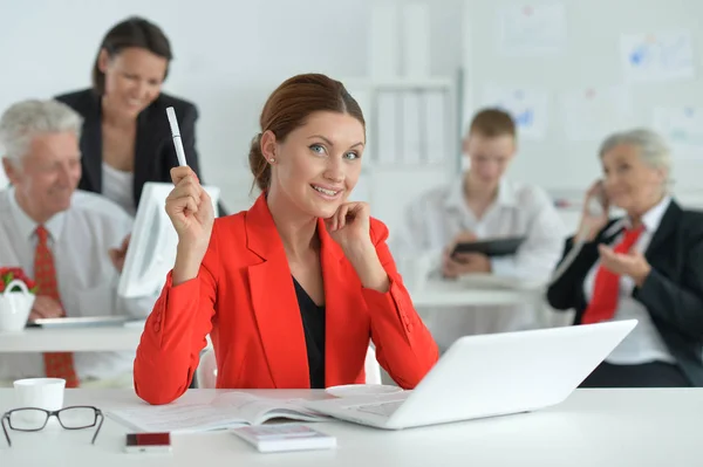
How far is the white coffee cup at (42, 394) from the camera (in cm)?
237.5
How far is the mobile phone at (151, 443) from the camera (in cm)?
202.0
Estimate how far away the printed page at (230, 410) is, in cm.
232.4
